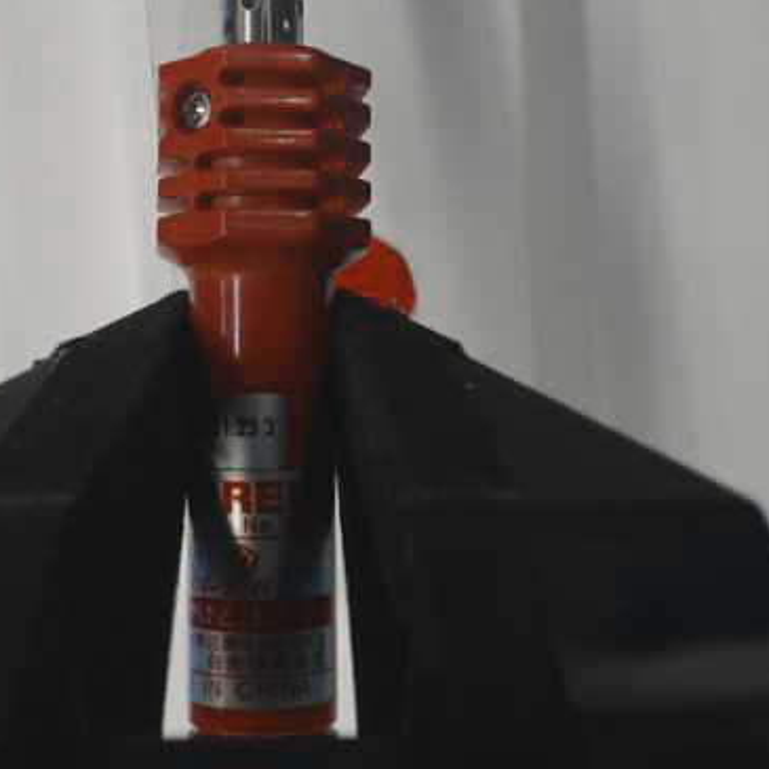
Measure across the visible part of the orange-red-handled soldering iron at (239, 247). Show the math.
Real span ~ 2.2 cm
Endpoints: (161, 247), (363, 247)
Span in the image = 363 - 161 = 202 px
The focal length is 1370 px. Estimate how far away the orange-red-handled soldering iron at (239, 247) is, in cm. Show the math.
Depth = focal length * real span / span in the image = 1370 * 2.2 / 202 = 14.9 cm
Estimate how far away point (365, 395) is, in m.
0.113
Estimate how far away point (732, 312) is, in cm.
22.4
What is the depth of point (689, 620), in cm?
7.2
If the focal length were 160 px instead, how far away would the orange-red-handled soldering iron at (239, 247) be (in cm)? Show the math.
Depth = focal length * real span / span in the image = 160 * 2.2 / 202 = 1.7 cm
